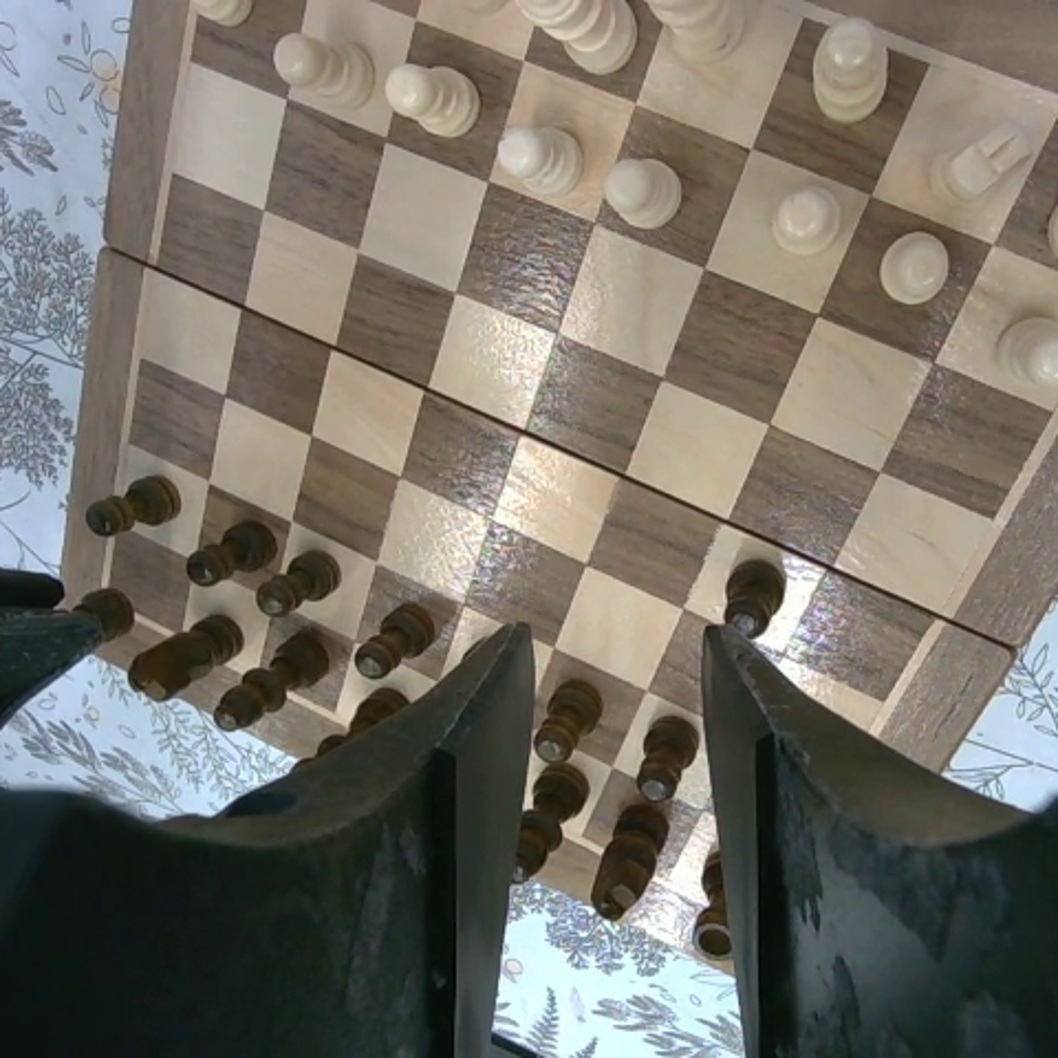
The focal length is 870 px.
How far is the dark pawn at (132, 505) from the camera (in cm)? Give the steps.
True size ≈ 2.8 cm
Edges: (87, 516), (179, 494)
Apparent size = √((179 − 87)² + (516 − 494)²) = 95 px
Depth = focal length × true size ÷ apparent size = 870 × 2.8 ÷ 95 = 25.6 cm
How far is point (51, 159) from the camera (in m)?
0.28
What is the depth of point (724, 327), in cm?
22.1
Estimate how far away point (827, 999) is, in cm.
6.6
